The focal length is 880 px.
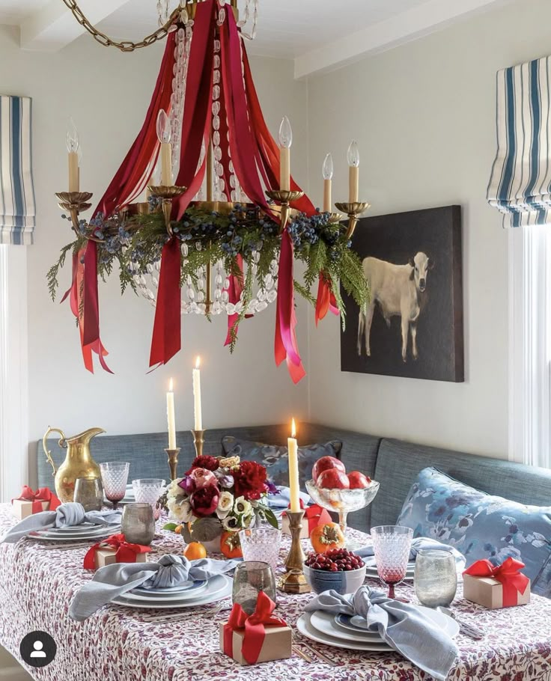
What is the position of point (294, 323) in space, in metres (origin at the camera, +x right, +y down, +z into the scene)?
(0.04, -0.04, 1.98)

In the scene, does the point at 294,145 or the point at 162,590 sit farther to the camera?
the point at 294,145

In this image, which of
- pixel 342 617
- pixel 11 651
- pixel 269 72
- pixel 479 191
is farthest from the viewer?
pixel 269 72

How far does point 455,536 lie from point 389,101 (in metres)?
2.01

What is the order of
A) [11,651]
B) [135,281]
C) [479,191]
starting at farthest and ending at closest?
[479,191] → [11,651] → [135,281]

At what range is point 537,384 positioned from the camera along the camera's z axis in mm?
3238

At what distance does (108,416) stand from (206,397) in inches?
20.0

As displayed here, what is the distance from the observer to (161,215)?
1962 millimetres

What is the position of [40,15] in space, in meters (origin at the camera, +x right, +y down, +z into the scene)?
(-0.97, -1.35, 3.66)

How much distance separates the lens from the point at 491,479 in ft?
10.5

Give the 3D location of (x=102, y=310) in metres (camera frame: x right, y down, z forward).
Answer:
(-0.80, -0.14, 4.08)

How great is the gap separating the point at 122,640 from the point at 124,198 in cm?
107

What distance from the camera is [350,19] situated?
12.4ft

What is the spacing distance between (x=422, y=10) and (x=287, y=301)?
2.10 metres

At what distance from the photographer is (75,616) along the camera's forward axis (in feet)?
6.19

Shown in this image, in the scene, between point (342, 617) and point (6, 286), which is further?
point (6, 286)

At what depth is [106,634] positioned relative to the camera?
183 centimetres

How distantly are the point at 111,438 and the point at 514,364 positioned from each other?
1.81 m

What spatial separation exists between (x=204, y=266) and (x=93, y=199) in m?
2.12

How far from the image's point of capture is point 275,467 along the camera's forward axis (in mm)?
3846

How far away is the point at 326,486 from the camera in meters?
2.22

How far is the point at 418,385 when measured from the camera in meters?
3.78

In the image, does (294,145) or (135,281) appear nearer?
(135,281)
